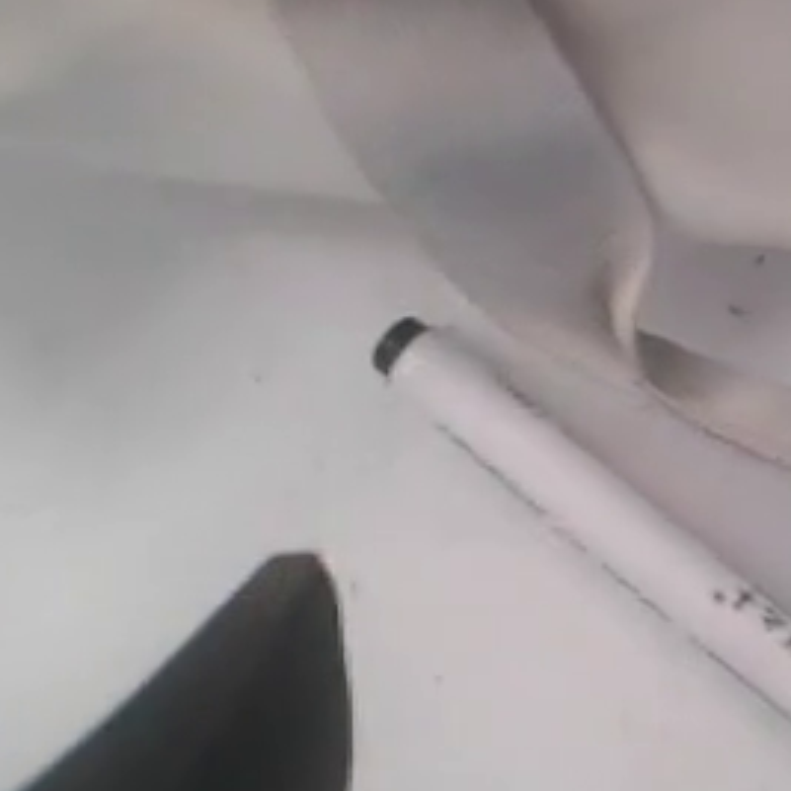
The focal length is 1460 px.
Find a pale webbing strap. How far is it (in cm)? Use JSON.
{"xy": [451, 93], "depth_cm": 23.7}
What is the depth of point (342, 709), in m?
0.118
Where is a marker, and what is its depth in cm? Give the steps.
Position in the image: (768, 650)
Endpoints: (632, 590), (682, 528)
Span in the image = sqrt((682 - 632)**2 + (590 - 528)**2) = 80 px
Actual span ~ 1.4 cm
Depth = focal length * actual span / span in the image = 1460 * 1.4 / 80 = 25.5 cm
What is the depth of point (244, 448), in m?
0.276
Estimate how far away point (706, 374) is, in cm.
25.9
